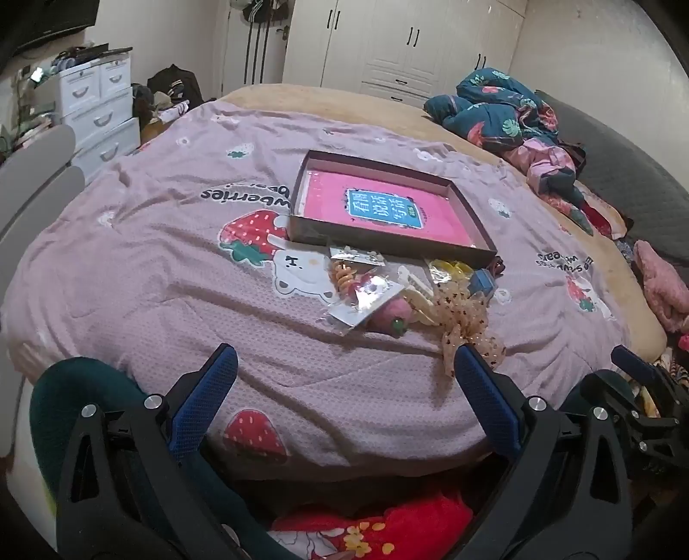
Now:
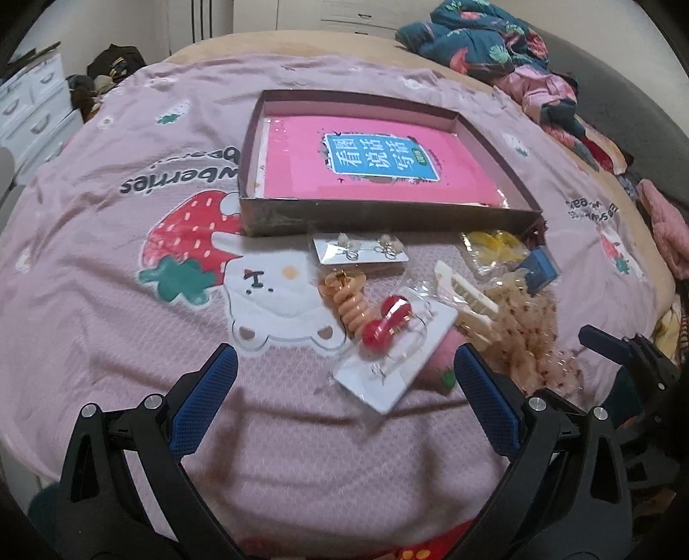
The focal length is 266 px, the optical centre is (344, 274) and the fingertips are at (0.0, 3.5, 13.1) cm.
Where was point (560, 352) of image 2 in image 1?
[490, 337]
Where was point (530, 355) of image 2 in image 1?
[458, 326]
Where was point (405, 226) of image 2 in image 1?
[388, 252]
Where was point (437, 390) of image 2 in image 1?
[390, 334]
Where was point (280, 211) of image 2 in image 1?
[313, 227]
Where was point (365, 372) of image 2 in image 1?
[346, 310]
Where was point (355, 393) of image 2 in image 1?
[338, 318]
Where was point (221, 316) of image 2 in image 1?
[269, 274]
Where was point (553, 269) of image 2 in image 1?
[490, 284]
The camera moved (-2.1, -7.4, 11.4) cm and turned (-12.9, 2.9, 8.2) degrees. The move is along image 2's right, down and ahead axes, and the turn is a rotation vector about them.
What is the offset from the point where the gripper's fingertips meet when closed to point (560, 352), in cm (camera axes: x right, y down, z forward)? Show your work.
Match in image 1: (490, 337)
Lens distortion: too large to triangulate
Depth by eye ≈ 17.4 cm
Right of the camera ≈ 19.6 cm
Down from the camera ≈ 7.0 cm
Offset = (right, down, depth) - fingertips = (19.6, 7.0, 17.4) - (0.0, 3.5, 13.1) = (19.6, 3.5, 4.3) cm
Is that point where the fingertips would close? no
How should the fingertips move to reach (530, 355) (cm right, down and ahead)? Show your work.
Match in image 1: (458, 326)
Lens distortion: too large to triangulate
Depth by eye ≈ 14.0 cm
Right of the camera ≈ 12.5 cm
Down from the camera ≈ 5.4 cm
Offset = (right, down, depth) - fingertips = (12.5, 5.4, 14.0) - (0.0, 3.5, 13.1) = (12.5, 1.9, 0.9) cm
Is that point where the fingertips would close? no
